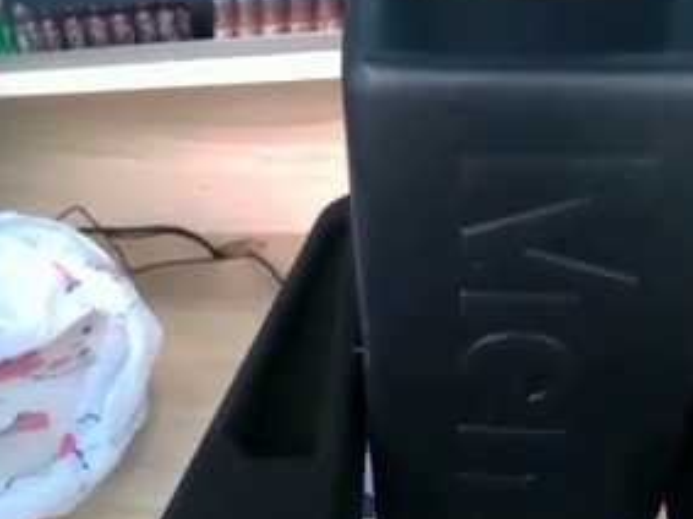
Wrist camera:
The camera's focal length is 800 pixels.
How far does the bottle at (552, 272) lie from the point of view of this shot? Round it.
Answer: It's 7 centimetres away.
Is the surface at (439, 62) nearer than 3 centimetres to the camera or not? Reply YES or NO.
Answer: NO.
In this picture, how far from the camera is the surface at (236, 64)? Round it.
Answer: It's 54 centimetres away.
